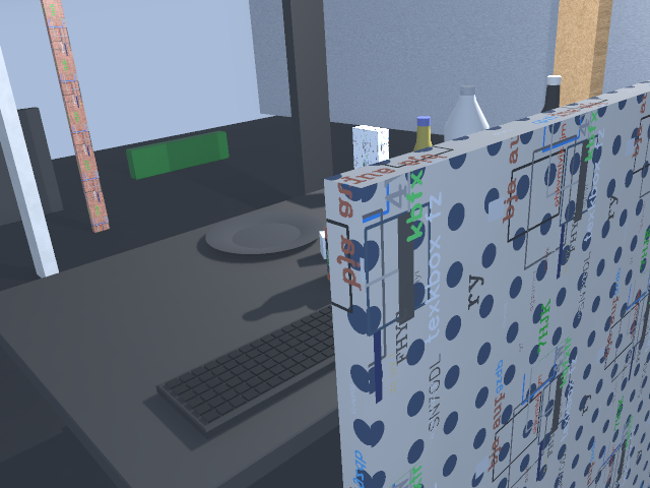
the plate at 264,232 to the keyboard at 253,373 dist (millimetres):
566
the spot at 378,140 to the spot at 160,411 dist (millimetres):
905
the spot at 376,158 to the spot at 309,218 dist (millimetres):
254
